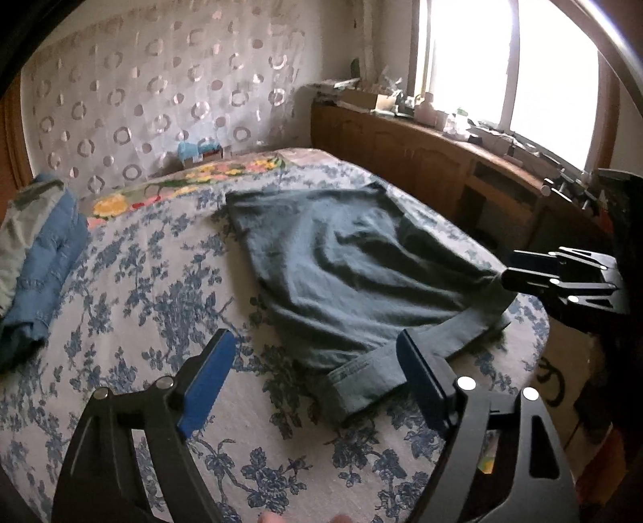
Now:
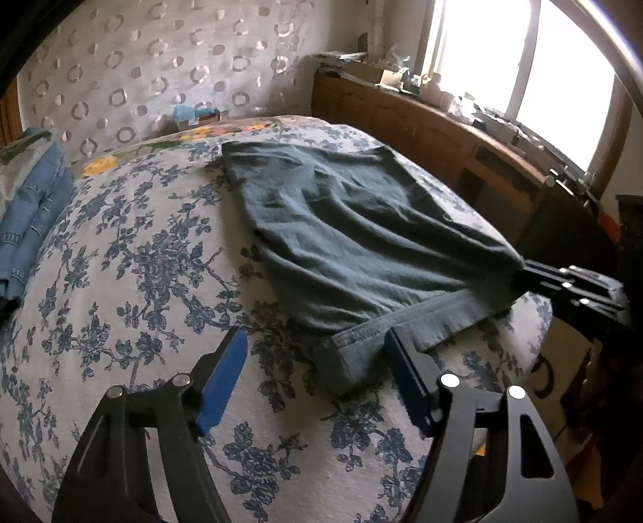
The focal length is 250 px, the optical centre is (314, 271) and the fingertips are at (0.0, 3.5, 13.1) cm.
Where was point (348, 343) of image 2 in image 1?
[340, 378]
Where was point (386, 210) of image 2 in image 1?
[380, 248]
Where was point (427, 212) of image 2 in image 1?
[420, 246]
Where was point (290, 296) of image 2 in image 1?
[292, 341]
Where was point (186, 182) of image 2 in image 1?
[195, 232]
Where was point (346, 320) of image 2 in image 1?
[339, 358]
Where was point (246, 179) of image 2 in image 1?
[250, 229]
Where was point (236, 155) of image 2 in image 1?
[239, 205]
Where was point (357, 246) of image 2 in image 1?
[349, 289]
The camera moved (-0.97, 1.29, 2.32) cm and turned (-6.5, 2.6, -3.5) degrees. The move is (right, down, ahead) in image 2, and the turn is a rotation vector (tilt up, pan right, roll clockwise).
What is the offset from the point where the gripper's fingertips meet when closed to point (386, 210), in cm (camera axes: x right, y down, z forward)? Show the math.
Same point in image 1: (380, 248)
Lens distortion: too large to triangulate
Depth by eye: about 21.9 cm
Right of the camera: about 6.6 cm
Down from the camera: about -5.6 cm
Offset = (right, down, depth) - fingertips = (6.6, -5.6, 21.9) - (0.0, 3.5, 13.1) = (6.6, -9.1, 8.8) cm
Is that point where the fingertips would close? no
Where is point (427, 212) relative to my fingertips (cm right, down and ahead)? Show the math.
Same point in image 1: (420, 246)
Lens distortion: too large to triangulate
Depth by eye: about 23.7 cm
Right of the camera: about 11.8 cm
Down from the camera: about -6.1 cm
Offset = (right, down, depth) - fingertips = (11.8, -6.1, 23.7) - (0.0, 3.5, 13.1) = (11.8, -9.6, 10.6) cm
Is that point where the fingertips would close? no
